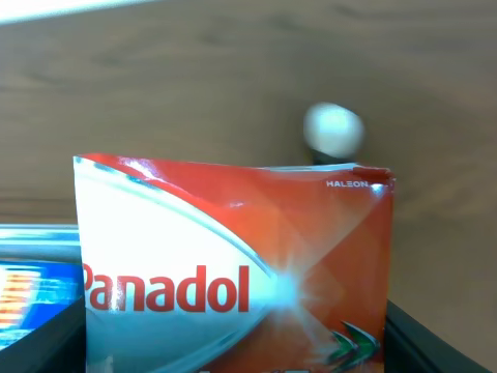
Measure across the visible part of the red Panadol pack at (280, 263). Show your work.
Real span ≈ 6.3 cm
Opposite edges: (84, 263), (388, 263)
Span in pixels = 388 - 84 = 304 px
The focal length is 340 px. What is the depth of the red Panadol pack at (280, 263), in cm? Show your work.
Depth = focal length * real span / span in pixels = 340 * 6.3 / 304 = 7.0 cm
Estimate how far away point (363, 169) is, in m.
0.073
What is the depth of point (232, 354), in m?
0.067
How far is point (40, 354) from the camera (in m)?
0.058
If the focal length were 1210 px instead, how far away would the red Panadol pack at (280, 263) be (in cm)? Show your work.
Depth = focal length * real span / span in pixels = 1210 * 6.3 / 304 = 25.1 cm
